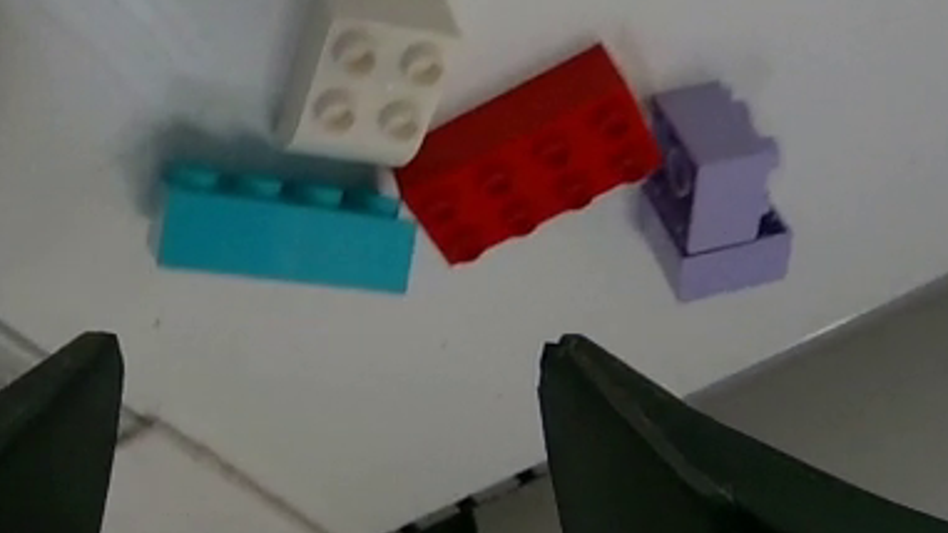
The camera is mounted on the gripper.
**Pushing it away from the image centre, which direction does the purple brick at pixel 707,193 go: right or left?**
Right.

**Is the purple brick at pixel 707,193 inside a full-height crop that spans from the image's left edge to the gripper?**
No.

